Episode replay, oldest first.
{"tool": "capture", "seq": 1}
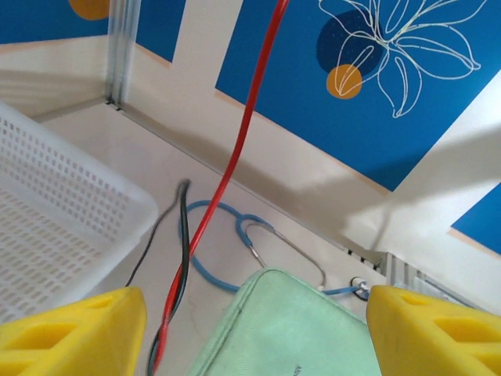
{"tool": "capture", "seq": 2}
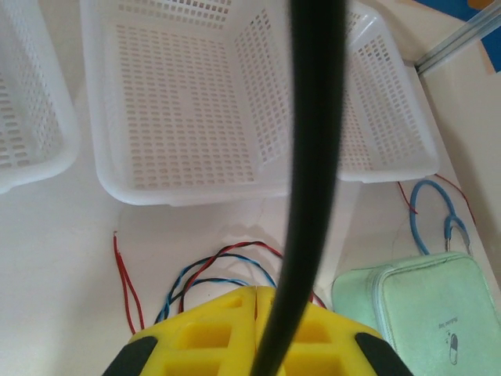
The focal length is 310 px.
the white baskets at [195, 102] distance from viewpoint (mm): 460
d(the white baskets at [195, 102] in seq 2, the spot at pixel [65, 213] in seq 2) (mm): 232
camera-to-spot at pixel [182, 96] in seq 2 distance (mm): 451
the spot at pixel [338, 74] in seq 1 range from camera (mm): 538
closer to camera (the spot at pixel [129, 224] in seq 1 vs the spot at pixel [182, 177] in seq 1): spot at pixel [129, 224] in seq 1
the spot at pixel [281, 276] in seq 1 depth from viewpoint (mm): 389
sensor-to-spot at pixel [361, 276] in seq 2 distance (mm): 429
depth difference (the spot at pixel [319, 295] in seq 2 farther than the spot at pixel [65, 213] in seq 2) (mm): 114
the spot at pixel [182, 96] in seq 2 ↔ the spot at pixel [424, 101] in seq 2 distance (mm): 642
